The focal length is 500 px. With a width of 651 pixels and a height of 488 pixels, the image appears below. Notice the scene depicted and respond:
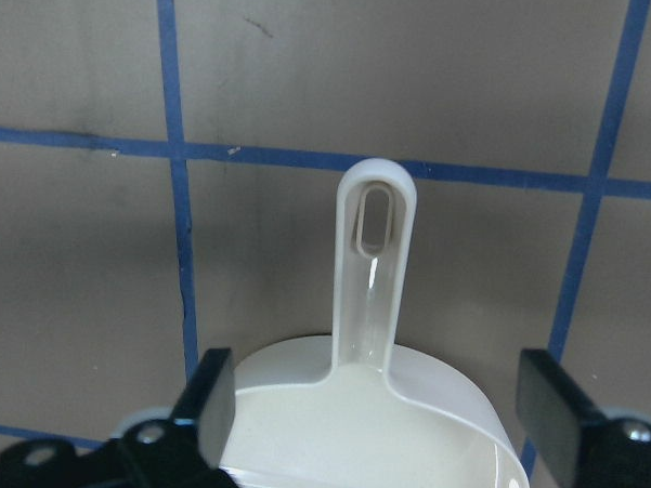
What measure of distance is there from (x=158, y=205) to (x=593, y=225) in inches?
10.14

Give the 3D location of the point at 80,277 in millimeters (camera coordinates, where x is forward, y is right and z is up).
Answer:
(341, -165, -23)

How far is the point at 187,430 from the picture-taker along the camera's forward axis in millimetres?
107

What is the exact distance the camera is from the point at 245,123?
29.2 cm

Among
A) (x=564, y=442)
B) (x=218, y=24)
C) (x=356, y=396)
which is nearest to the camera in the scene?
(x=564, y=442)

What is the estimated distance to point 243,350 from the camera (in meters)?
0.337

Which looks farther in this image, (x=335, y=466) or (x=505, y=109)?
(x=335, y=466)

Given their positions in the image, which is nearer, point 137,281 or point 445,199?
point 445,199

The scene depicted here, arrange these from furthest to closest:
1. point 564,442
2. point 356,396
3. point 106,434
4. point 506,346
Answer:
point 106,434 > point 356,396 > point 506,346 > point 564,442

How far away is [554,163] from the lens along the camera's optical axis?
27.0 cm

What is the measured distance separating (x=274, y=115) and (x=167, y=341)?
171 millimetres

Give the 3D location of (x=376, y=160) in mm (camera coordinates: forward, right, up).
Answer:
(285, 29, 47)

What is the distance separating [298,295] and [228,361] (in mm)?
180

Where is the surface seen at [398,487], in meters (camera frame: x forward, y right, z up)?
(0.349, 0.051, -0.171)

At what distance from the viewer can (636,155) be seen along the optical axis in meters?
0.262

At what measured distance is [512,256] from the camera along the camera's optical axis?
289 mm

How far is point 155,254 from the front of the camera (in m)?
0.327

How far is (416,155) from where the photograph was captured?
28.1 centimetres

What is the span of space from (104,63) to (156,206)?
0.288 ft

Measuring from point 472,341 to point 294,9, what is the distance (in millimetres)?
219

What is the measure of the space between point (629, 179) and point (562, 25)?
0.089 metres

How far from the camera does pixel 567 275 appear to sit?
0.288 m

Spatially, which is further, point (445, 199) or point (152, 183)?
point (152, 183)
